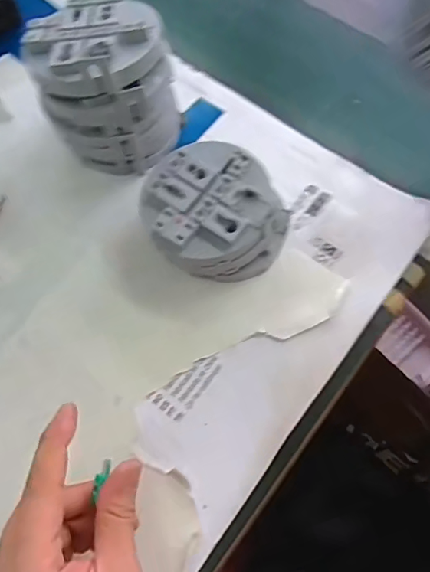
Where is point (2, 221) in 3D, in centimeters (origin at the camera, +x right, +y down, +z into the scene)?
(-18.4, -5.6, 42.3)

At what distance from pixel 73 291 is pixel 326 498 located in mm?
401

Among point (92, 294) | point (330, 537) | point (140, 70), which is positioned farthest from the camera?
point (330, 537)

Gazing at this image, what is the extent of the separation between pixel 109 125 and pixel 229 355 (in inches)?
7.91

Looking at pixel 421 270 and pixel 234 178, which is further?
pixel 421 270

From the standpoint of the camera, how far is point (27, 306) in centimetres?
39.2

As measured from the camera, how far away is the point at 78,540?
28.8 centimetres

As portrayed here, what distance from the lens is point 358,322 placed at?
38.0cm

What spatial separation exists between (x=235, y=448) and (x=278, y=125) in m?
0.297

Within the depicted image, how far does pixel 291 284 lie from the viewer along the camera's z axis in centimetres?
40.7

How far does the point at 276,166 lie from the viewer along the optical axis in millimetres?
454

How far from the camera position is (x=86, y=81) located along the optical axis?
13.18 inches

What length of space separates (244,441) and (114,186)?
0.244 m

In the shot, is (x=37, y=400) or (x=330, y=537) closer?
(x=37, y=400)

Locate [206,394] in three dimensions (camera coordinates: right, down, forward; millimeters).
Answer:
(-6, 83, 372)

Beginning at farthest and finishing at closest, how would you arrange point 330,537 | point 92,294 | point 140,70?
point 330,537 > point 92,294 > point 140,70

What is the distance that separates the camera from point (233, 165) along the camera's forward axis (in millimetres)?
377

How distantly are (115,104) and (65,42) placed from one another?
0.056 m

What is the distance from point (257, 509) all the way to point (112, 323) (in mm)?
176

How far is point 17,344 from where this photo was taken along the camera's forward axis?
0.376 m

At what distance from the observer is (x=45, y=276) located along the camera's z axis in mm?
405

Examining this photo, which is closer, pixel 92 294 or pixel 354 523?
pixel 92 294

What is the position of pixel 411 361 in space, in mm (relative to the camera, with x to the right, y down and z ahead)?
(367, 142, 908)
